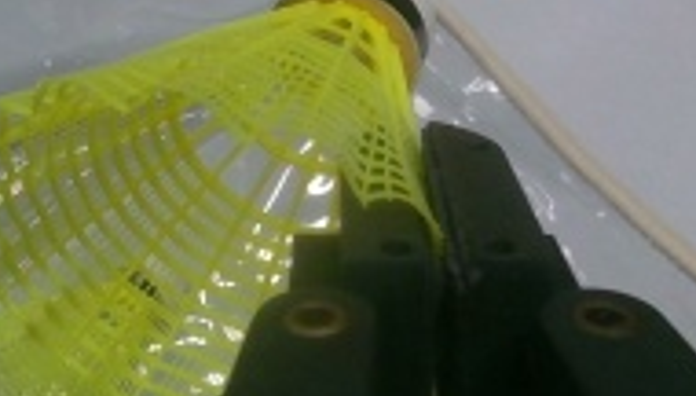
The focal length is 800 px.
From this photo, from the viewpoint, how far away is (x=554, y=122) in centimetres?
38.5

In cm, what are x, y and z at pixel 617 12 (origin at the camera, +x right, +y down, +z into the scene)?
(14.6, -10.0, 42.6)

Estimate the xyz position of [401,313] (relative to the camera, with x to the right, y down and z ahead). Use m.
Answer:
(0.005, 0.012, 0.083)

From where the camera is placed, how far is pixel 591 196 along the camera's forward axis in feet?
1.26

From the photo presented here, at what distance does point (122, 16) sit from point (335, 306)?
0.32m

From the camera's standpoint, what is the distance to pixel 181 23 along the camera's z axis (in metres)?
0.37

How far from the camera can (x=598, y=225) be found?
380mm

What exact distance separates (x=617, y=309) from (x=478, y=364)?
0.01 meters

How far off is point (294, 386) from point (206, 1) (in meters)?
0.33

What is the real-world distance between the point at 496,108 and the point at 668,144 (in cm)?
9.2

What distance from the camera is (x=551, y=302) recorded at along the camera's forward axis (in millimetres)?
76

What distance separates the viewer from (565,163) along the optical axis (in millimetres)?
380

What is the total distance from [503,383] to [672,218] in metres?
0.34

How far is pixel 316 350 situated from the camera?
6.9 centimetres

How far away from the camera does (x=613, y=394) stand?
2.51 inches

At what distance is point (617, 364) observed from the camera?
0.222 feet

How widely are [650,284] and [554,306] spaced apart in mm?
324

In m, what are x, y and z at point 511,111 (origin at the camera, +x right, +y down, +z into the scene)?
(0.080, -0.043, 0.391)
